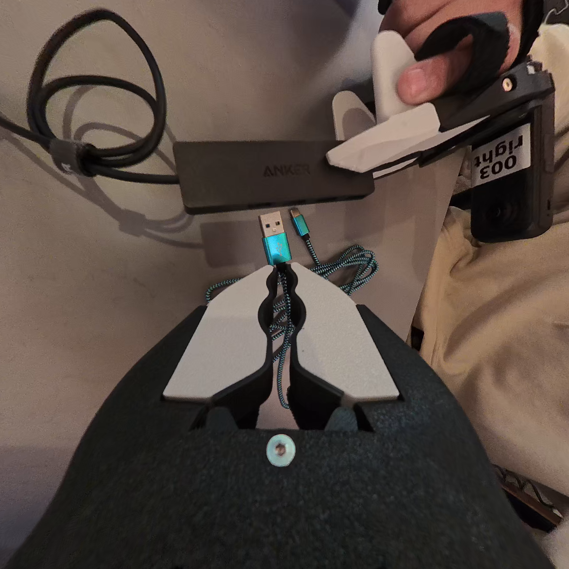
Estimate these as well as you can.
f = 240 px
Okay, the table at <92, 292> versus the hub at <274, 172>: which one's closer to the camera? hub
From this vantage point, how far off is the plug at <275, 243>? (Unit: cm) 13.7
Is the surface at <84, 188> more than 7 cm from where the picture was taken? Yes
